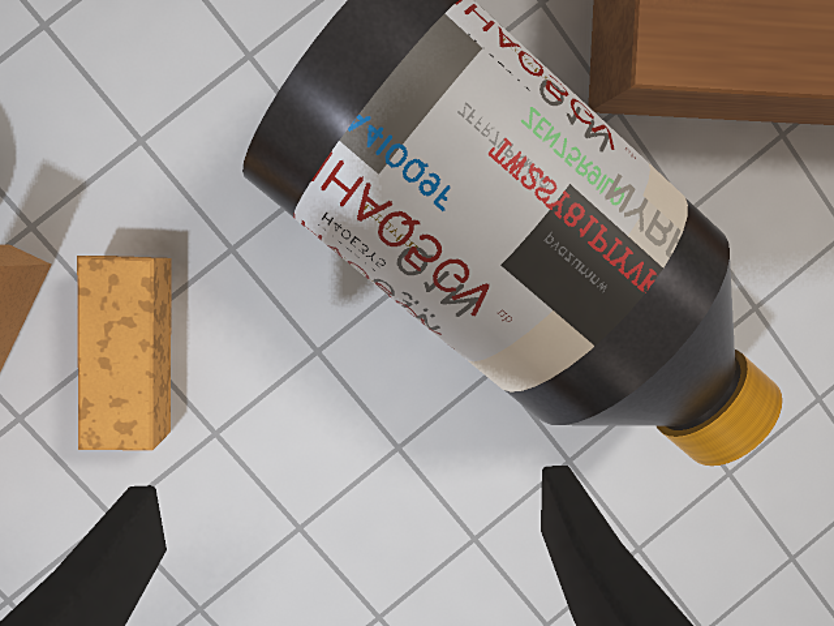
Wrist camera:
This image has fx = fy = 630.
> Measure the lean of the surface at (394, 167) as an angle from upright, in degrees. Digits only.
68
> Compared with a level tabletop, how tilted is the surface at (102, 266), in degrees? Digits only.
1
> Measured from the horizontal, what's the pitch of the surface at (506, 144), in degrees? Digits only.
8
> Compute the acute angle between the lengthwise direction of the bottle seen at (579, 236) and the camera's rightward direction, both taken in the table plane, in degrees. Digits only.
40
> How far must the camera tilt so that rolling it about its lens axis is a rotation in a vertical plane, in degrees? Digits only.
82
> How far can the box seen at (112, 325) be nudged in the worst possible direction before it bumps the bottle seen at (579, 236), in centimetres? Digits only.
3.5
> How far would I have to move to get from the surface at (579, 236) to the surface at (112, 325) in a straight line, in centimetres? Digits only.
12.1
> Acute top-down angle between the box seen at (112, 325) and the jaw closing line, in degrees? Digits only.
85
